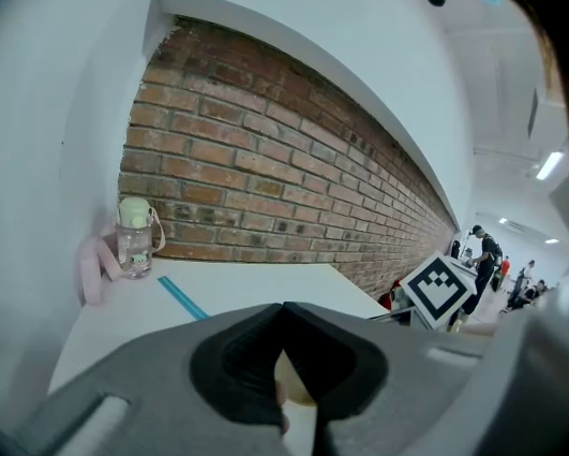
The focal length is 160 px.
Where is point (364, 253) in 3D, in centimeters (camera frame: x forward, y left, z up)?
(89.8, -47.6, -15.3)

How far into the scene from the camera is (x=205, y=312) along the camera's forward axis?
299 millimetres

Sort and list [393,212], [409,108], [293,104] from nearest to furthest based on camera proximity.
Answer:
1. [293,104]
2. [409,108]
3. [393,212]

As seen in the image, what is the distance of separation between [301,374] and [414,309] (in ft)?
0.437

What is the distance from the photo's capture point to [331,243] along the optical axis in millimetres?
724

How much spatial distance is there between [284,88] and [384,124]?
0.451 m

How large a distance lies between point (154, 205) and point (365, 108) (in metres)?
0.784

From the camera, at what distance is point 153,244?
0.363 metres

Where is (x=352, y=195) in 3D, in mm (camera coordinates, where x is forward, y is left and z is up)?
(688, -303, 144)

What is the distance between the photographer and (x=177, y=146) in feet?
1.146

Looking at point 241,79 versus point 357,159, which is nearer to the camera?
point 241,79

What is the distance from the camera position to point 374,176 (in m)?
0.724

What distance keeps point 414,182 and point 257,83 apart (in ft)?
3.842

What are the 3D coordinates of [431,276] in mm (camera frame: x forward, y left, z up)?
(139, -161, -53)

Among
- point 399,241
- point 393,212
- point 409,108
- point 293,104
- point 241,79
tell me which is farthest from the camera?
point 399,241

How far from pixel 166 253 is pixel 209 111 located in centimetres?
42.4

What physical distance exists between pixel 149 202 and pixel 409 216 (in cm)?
151.2

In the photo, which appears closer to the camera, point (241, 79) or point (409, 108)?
point (241, 79)

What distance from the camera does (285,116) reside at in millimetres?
447

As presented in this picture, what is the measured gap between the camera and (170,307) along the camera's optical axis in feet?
0.920

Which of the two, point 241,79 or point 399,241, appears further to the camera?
point 399,241

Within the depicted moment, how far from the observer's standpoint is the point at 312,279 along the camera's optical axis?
578 millimetres

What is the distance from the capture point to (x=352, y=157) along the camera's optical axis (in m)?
0.618
